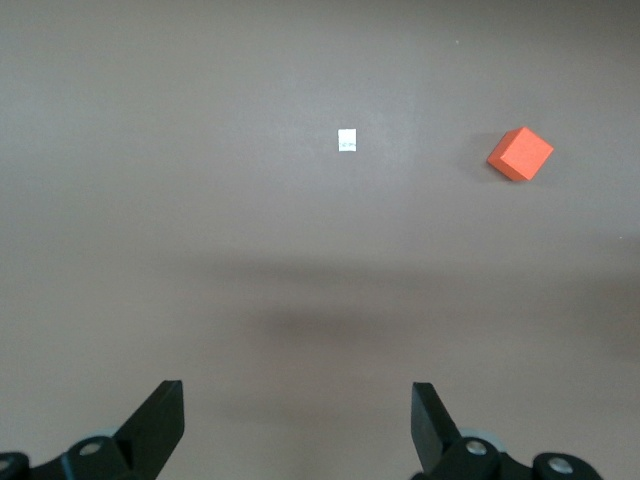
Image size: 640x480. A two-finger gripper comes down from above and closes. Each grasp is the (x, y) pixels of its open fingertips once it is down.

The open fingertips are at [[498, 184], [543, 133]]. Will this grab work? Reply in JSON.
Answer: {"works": true}

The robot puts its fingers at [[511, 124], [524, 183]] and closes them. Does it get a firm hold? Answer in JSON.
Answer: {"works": true}

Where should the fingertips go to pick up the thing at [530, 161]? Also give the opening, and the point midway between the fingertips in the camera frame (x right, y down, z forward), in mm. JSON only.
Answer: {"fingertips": [[489, 139], [544, 169]], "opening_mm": 85, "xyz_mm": [259, -120, 515]}

